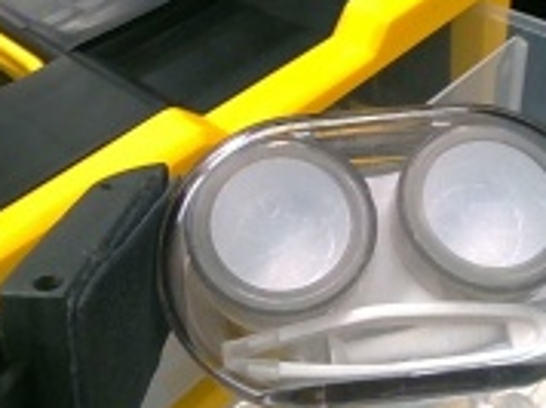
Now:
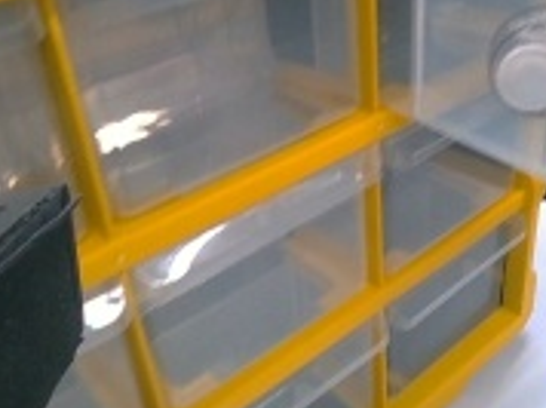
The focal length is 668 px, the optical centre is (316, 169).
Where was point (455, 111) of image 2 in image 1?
hidden
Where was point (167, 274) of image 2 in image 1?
out of view
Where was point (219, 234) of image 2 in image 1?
out of view
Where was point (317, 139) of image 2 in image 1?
out of view
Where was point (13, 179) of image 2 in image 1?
out of view
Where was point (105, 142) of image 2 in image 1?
out of view
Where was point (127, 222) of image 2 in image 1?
out of view
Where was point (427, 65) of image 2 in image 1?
hidden
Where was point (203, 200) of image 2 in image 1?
out of view
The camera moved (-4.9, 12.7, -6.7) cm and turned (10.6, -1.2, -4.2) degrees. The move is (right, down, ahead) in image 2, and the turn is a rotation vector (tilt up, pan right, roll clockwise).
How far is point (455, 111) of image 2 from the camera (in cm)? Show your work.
Same point in image 1: hidden, so can't triangulate
Depth ≈ 25.4 cm
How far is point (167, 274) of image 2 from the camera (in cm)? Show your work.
Same point in image 1: out of view, so can't triangulate
Depth ≈ 23.0 cm
